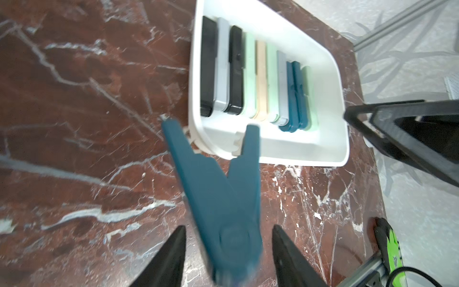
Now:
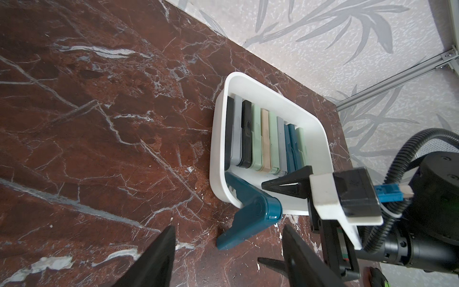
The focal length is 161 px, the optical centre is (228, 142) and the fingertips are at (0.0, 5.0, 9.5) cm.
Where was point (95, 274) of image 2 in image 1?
[47, 237]
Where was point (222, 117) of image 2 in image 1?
[195, 45]
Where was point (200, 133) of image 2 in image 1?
[175, 72]
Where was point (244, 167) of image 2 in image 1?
[233, 113]
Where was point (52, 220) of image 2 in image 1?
out of view
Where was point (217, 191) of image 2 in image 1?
[197, 141]
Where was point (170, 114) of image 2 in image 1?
[130, 45]
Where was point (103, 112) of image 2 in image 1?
[25, 38]
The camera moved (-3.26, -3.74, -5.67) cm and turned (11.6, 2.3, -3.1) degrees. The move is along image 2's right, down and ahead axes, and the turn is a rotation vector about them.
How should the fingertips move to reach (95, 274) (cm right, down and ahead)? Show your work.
Match in image 1: (47, 237)
Lens distortion: small
Without the rotation = (47, 237) rotated by (-11.6, -2.3, 3.1) degrees = (-7, 282)
Disparity in x = -7 − 95 = -102 px
Pixels from centre = -7 − 228 = -235 px
Depth = (focal length × move right − pixels from centre × move ahead) ÷ disparity = (161 × (-3.26) − (-235) × (-5.67)) ÷ (-102) = (-524.86 − 1332.45) ÷ (-102) = -1857.31 ÷ (-102) = 18.2 cm
Right of the camera ≈ -15.1 cm
Down from the camera ≈ 14.0 cm
From the fingertips = (right, down, depth) − fingertips = (-15.1, 14.0, 18.2) − (0.0, 5.0, 9.5) = (-15.1, 9.0, 8.7) cm
Between the fingers? no
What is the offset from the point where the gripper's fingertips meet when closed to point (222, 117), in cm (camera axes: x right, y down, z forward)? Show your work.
Match in image 1: (195, 45)
Lens distortion: small
Without the rotation = (195, 45) rotated by (-11.6, -2.3, 3.1) degrees = (196, 83)
Disparity in y = 83 − 117 = -34 px
Pixels from centre = 83 − 142 = -59 px
Depth = (focal length × move down − pixels from centre × move ahead) ÷ disparity = (161 × (-3.74) − (-59) × (-5.67)) ÷ (-34) = (-602.14 − 334.53) ÷ (-34) = -936.67 ÷ (-34) = 27.5 cm
Right of the camera ≈ -1.1 cm
Down from the camera ≈ -4.0 cm
From the fingertips = (right, down, depth) − fingertips = (-1.1, -4.0, 27.5) − (0.0, 5.0, 9.5) = (-1.1, -9.0, 18.0) cm
Between the fingers? no
